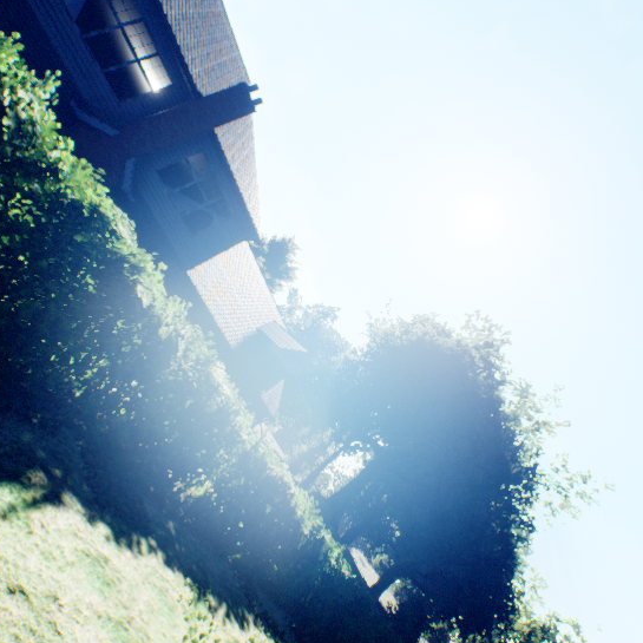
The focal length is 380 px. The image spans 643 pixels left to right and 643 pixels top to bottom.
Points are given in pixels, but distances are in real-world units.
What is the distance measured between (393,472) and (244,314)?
115 ft

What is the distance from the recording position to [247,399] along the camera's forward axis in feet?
68.6

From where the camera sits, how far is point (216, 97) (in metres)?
13.6

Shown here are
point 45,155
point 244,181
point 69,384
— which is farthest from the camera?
point 244,181

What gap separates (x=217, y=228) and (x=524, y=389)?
42483 mm

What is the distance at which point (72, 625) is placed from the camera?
3.70 m

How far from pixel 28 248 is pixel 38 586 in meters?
3.83

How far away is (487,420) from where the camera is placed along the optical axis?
31.2 metres

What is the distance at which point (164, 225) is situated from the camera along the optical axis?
15.0 metres

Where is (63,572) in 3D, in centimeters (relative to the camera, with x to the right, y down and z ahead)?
(-260, 254, 403)

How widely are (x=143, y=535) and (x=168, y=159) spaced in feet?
41.4

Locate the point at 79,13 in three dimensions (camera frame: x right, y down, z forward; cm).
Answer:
(-1280, -1640, 2050)

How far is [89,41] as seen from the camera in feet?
74.1

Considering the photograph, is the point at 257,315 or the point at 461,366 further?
the point at 461,366

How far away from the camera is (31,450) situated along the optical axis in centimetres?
473

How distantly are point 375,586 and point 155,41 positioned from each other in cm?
6157

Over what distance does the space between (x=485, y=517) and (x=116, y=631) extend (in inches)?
1949

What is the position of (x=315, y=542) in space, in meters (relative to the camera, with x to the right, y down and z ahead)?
(-0.15, 6.79, 11.82)

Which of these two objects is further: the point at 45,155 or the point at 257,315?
the point at 257,315

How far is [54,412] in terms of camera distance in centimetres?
596

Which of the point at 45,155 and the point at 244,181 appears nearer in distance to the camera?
the point at 45,155

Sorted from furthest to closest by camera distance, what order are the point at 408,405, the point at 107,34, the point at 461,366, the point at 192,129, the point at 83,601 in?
the point at 408,405, the point at 461,366, the point at 107,34, the point at 192,129, the point at 83,601

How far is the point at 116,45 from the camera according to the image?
1816 centimetres
